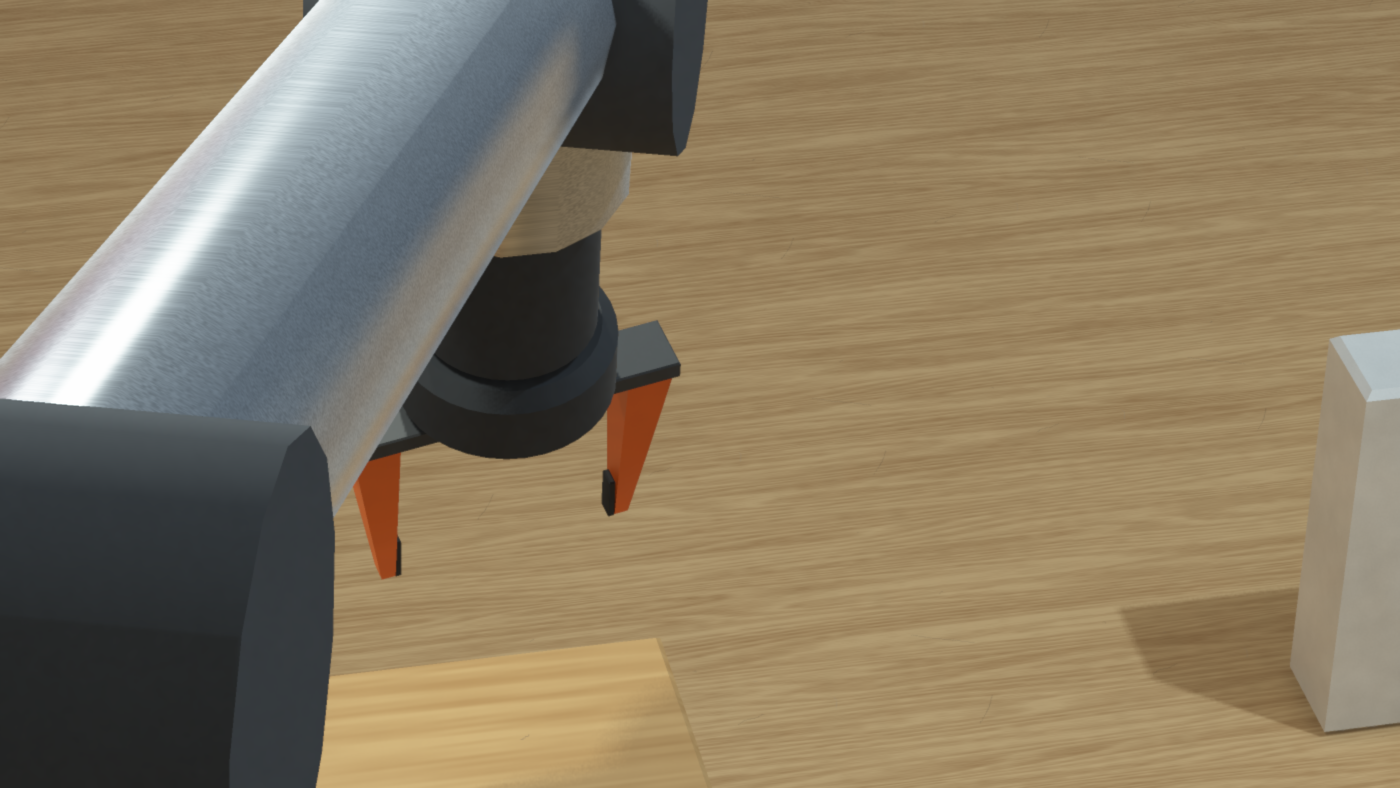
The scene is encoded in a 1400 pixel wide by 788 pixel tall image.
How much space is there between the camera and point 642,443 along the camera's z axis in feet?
4.28

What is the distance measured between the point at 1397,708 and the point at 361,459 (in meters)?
1.64

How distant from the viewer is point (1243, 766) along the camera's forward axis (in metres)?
2.40

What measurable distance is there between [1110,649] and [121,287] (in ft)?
5.64

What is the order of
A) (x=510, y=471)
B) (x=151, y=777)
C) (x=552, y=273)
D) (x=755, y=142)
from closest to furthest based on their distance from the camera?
(x=151, y=777) < (x=552, y=273) < (x=510, y=471) < (x=755, y=142)

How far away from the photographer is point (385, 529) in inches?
50.75

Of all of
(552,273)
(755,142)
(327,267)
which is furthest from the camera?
(755,142)

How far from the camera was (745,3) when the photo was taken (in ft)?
10.01

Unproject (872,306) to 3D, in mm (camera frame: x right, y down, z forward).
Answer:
(104, -53, 2753)

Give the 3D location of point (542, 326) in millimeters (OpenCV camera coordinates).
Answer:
(-42, -18, 1218)

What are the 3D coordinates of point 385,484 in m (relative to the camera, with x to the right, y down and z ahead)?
(-0.088, 0.025, 1.271)

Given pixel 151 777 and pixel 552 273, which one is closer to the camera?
pixel 151 777

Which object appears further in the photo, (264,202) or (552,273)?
(552,273)

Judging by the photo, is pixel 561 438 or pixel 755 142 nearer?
pixel 561 438

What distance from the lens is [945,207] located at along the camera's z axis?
284.6 cm

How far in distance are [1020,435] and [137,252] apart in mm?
1846

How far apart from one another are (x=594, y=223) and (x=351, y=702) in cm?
28.9

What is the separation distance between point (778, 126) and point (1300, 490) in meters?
0.49

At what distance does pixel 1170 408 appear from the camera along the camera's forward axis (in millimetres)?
2671

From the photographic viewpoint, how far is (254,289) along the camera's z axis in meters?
0.81

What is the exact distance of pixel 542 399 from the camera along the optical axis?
48.62 inches

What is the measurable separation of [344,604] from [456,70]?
5.082 ft

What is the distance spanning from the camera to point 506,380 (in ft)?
4.05
